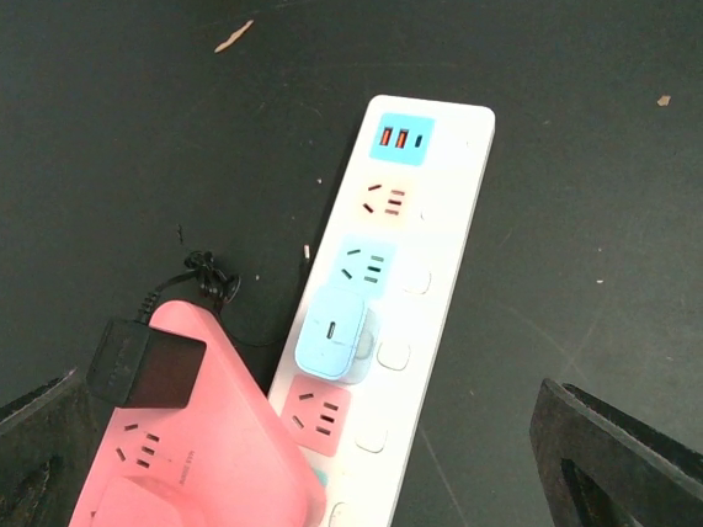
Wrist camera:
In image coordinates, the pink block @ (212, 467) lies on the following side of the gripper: left.
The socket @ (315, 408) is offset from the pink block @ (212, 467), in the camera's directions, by 49mm right, 19mm up and 27mm forward.
